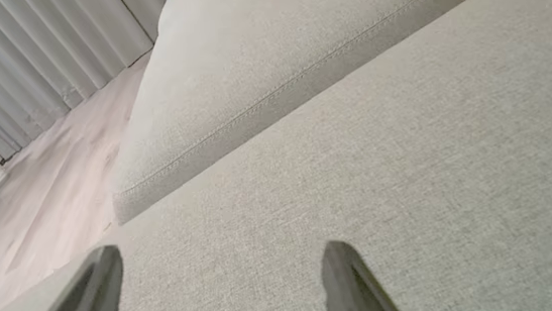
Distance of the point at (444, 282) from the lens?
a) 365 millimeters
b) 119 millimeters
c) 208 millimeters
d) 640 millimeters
c
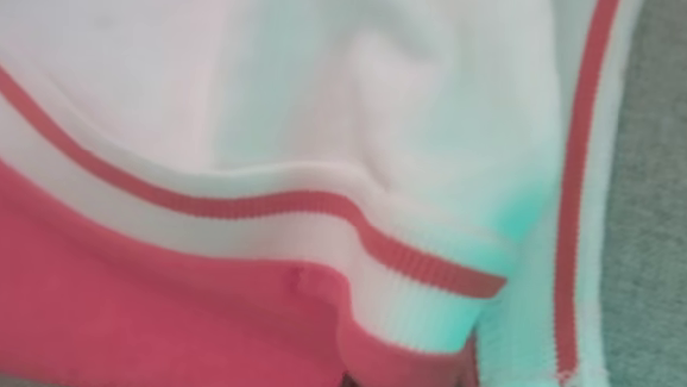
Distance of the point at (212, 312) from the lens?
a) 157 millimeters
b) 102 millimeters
b
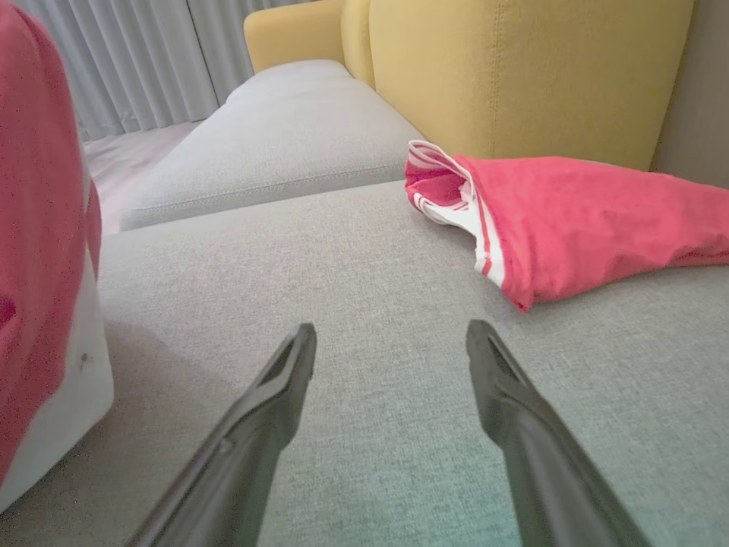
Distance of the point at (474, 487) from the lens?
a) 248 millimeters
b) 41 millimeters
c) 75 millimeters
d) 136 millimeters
d
